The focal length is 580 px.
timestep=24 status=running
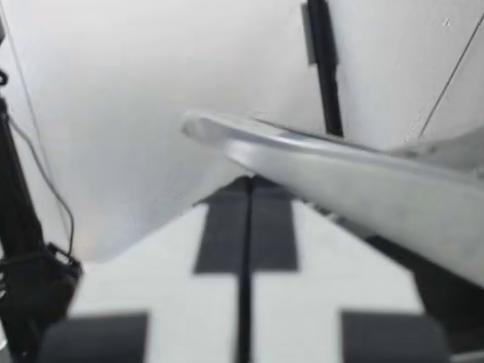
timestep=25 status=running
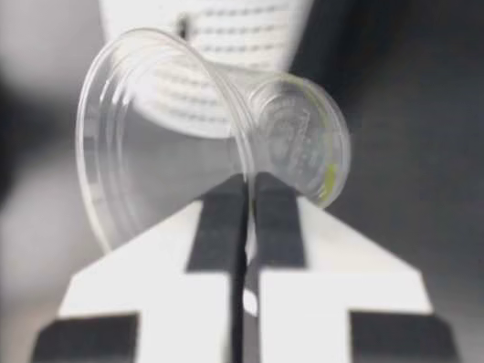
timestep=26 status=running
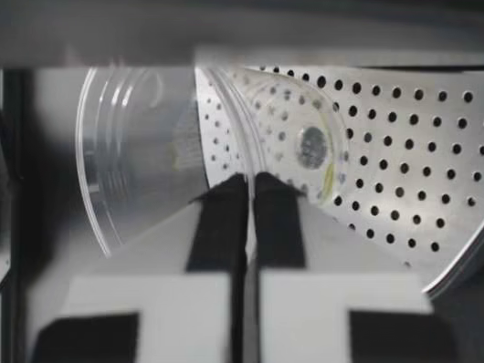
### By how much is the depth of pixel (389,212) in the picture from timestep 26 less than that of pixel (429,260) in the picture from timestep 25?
3.5 centimeters

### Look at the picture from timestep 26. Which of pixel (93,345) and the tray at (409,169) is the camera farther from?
The tray at (409,169)

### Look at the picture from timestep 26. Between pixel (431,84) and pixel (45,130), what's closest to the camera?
Pixel (431,84)

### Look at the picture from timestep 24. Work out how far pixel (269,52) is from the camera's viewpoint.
~79.6 centimeters

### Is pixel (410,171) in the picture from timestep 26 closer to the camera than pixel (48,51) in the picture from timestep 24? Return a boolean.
True

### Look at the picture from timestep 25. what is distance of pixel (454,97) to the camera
~23.5 centimeters

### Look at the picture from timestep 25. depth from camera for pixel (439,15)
~23.7 centimeters

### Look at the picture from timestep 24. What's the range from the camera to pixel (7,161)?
~56.2 centimeters

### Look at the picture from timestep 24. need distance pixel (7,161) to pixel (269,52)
~38.5 centimeters

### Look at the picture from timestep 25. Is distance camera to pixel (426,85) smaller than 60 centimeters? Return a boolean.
True

